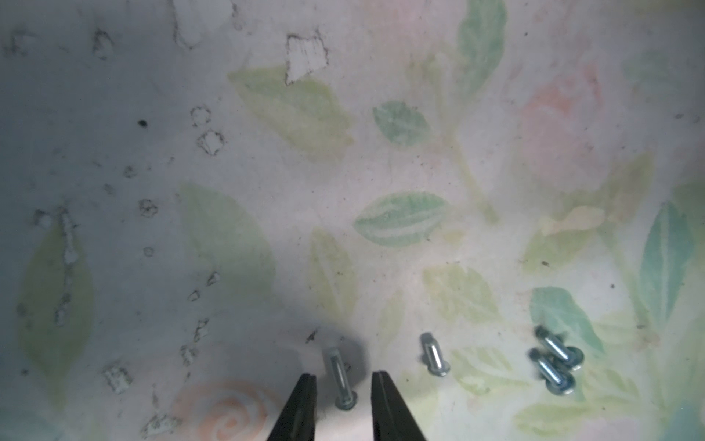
the point at [512, 111] distance from lens = 9.4 centimeters.
the point at [308, 108] depth value = 8.7 centimeters.
farther object (the point at [323, 133] | the point at [605, 372]) = The point at [605, 372].
range the point at [277, 146] to the point at [605, 372] = 17.8 centimeters.
estimated depth of the point at [185, 321] = 9.4 centimeters.
Euclidean the point at [147, 53]–the point at [308, 108] = 5.3 centimeters.
depth reading for the point at [147, 53] = 8.0 centimeters.
